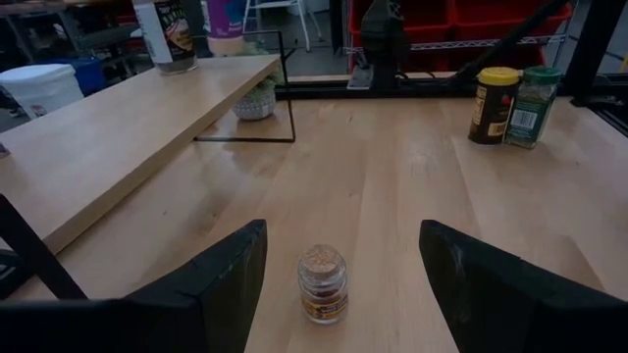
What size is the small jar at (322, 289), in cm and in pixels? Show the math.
Real size ~ 6.6 cm
Edges: (320, 244), (324, 323)
Size in the image = sqrt((324 - 320)**2 + (323 - 244)**2) = 79 px
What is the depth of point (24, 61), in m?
3.13
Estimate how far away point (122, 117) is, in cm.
30.9
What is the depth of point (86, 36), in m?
2.95
